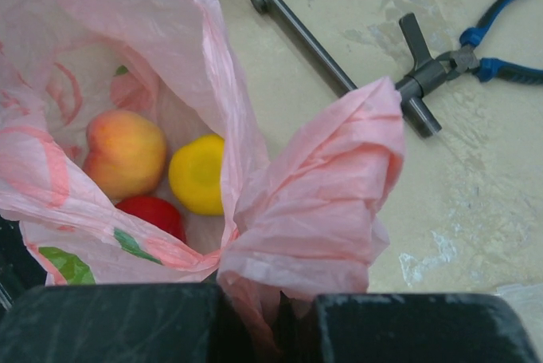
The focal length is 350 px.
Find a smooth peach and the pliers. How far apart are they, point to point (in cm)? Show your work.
Smooth peach: pixel (123, 163), depth ≈ 28.6 cm
Pliers: pixel (487, 68), depth ≈ 33.5 cm
Gap in the image plane ≈ 34.7 cm
Depth gap = 33.5 − 28.6 = 4.9 cm
Distance = √(gap in the image plane² + depth gap²) = √(34.7² + 4.9²) = 35.0 cm
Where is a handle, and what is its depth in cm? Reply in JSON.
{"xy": [473, 35], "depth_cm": 34.0}
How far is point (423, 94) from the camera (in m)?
0.333
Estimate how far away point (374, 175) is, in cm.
7.8
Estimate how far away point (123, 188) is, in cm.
29.2
